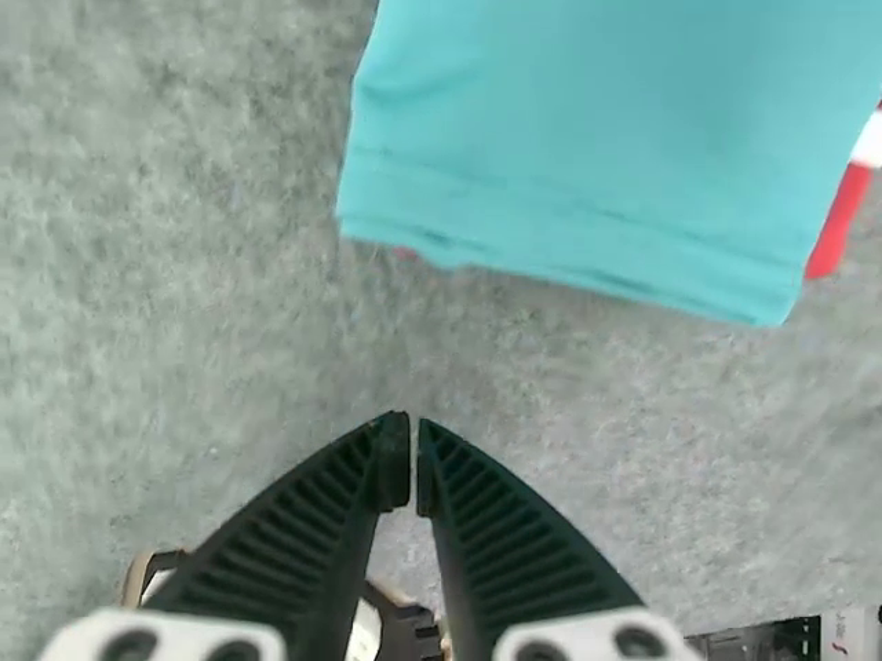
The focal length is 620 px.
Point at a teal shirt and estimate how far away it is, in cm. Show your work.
Pixel: (591, 139)
Edges: (343, 163), (846, 163)
Size in the image = 846 - 343 = 503 px
Physical size ≈ 13.5 cm
Distance from the camera = focal length × physical size / size in the image = 620 × 13.5 / 503 = 16.6 cm
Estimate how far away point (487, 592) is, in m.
0.086
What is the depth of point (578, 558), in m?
0.092
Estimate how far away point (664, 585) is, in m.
0.279
